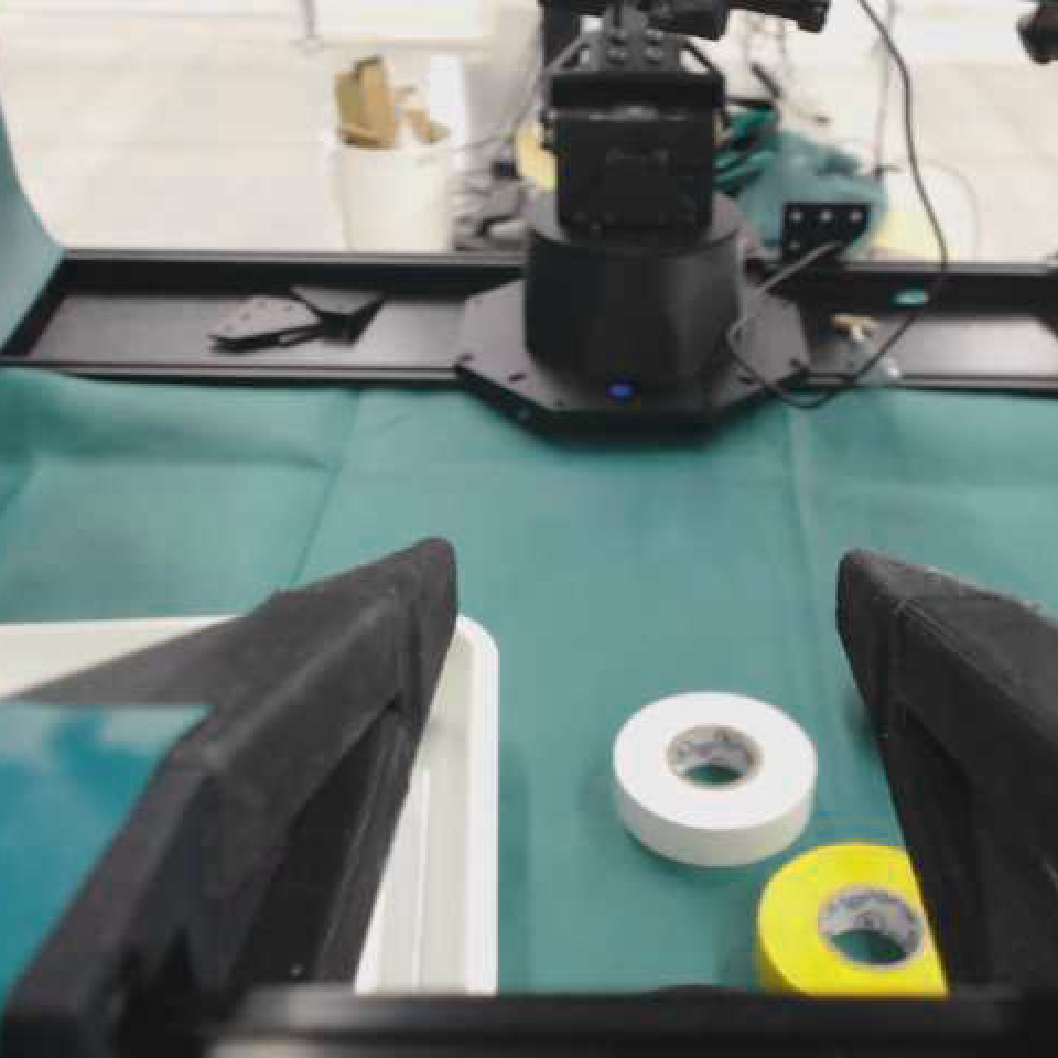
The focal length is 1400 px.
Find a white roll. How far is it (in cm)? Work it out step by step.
Pixel: (713, 770)
Edges: (616, 779), (814, 779)
Span in the image = 814 - 616 = 198 px
Real span ≈ 7.3 cm
Distance = focal length × real span / span in the image = 1400 × 7.3 / 198 = 51.6 cm
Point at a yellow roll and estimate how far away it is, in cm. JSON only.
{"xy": [834, 891], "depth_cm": 47.2}
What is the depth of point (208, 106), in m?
3.640
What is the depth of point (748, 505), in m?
0.730
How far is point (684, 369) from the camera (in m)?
0.800
